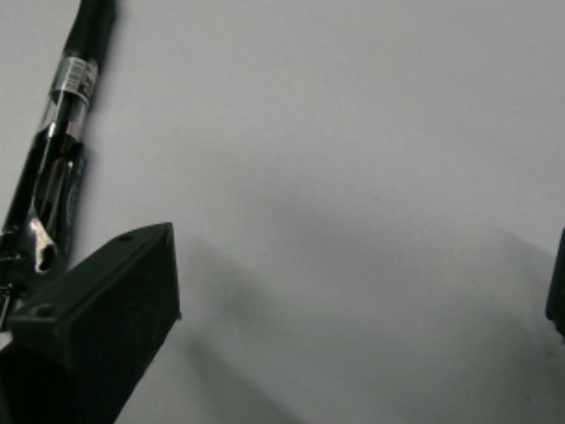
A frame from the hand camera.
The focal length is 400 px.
estimated 3D distance, the black pen @ (54, 162) to the surface at (452, 95): 0.128 m
camera range to the black pen @ (54, 162): 0.123 m
distance from camera to the surface at (354, 200): 0.118 m
point-to-point distance the surface at (354, 200)–the surface at (67, 102): 0.096 m
